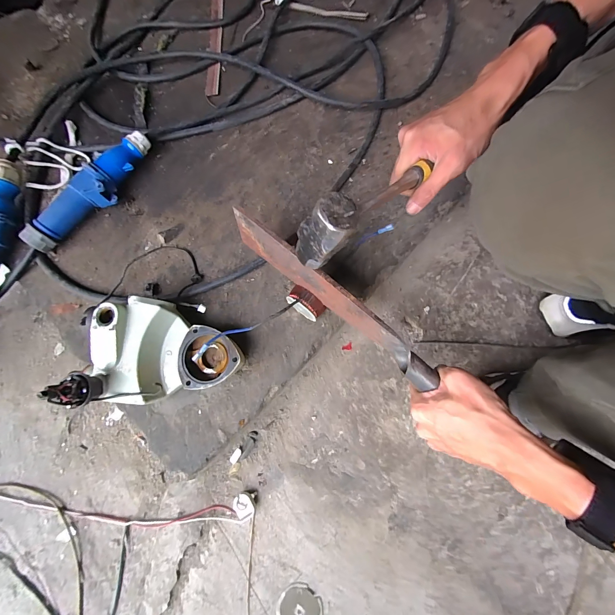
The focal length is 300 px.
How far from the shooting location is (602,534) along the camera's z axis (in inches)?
8.48

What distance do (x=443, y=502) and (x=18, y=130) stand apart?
94.9cm

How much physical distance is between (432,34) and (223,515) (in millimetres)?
926

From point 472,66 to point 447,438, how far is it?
2.242ft

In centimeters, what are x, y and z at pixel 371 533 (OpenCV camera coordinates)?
(8.5, 30.3, 40.1)

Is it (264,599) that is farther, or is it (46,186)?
(46,186)

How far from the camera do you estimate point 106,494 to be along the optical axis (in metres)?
0.423

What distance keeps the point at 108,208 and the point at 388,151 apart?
0.484 m

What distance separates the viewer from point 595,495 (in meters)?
0.225

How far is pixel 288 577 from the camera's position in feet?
1.273

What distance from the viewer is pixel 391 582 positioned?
15.17 inches

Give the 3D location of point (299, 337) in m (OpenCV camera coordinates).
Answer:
(-0.011, 0.043, 0.427)

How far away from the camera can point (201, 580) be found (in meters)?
0.392

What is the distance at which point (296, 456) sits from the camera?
430 millimetres

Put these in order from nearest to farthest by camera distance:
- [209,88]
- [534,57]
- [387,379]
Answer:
[534,57], [387,379], [209,88]

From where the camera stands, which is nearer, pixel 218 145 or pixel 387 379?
pixel 387 379

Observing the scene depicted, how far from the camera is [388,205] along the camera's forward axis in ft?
1.604

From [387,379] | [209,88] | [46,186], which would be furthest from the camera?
[209,88]

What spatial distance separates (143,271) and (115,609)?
45.0cm

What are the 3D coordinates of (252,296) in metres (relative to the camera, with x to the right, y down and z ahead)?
(-0.083, -0.017, 0.449)

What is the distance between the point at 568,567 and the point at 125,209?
2.703 feet

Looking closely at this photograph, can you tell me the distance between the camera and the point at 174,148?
0.535 m
